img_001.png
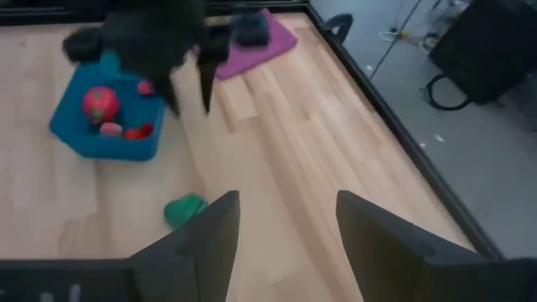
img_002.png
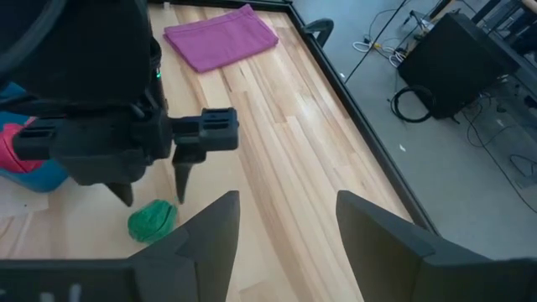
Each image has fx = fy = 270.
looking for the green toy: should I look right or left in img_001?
left

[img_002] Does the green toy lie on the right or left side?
left

